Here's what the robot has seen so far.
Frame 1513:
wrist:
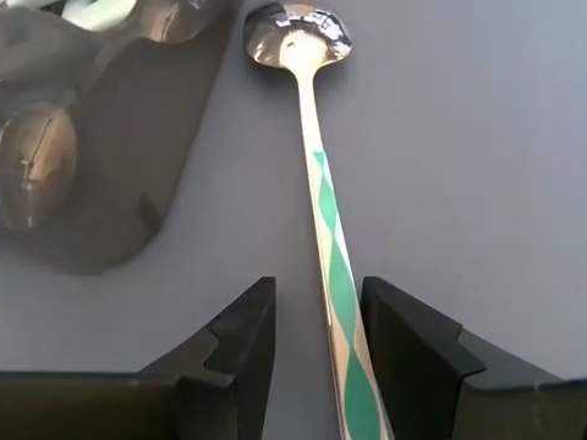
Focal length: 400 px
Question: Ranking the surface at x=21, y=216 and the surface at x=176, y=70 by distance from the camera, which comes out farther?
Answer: It would be the surface at x=176, y=70.

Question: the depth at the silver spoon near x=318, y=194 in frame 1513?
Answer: Roughly 108 millimetres.

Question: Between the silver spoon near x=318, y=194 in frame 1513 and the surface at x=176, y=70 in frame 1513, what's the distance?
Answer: That's roughly 61 millimetres.

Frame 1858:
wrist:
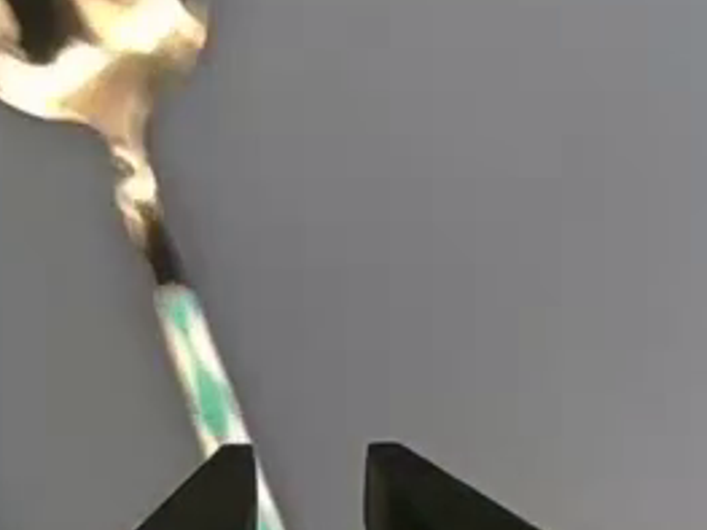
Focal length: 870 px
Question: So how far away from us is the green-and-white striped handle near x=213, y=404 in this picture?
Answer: About 142 millimetres from the camera.

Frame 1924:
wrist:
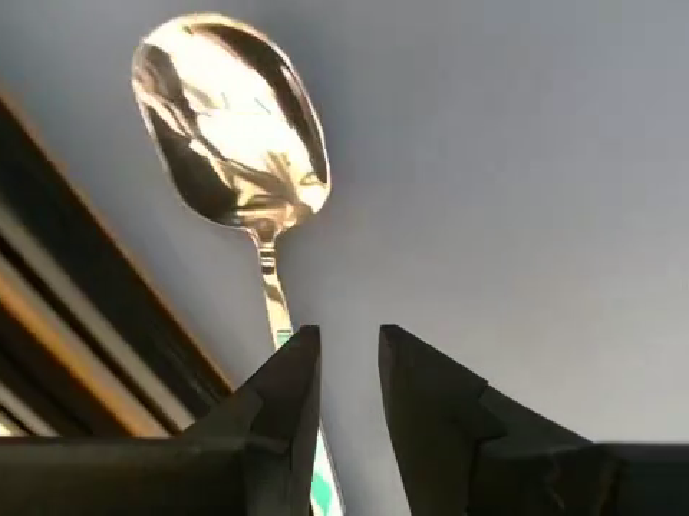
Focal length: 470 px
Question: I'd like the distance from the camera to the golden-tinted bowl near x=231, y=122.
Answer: The camera is 89 millimetres from the golden-tinted bowl near x=231, y=122.

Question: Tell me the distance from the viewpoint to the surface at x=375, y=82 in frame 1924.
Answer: The depth is 88 millimetres.

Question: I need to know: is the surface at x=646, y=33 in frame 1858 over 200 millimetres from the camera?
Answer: No

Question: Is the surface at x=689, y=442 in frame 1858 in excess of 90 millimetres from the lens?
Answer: Yes

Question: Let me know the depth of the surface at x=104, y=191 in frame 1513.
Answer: 108 millimetres or so.

